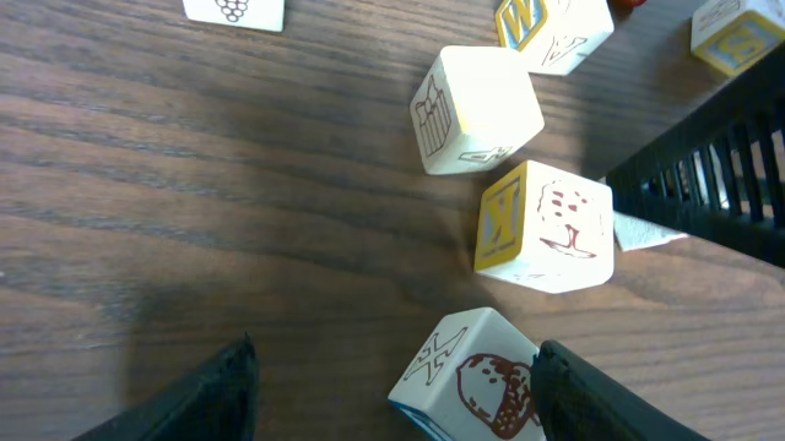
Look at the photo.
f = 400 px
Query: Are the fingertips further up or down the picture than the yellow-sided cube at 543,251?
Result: down
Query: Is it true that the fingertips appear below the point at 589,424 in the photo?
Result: no
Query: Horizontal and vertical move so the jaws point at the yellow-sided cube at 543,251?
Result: 43 mm to the right / 15 mm up
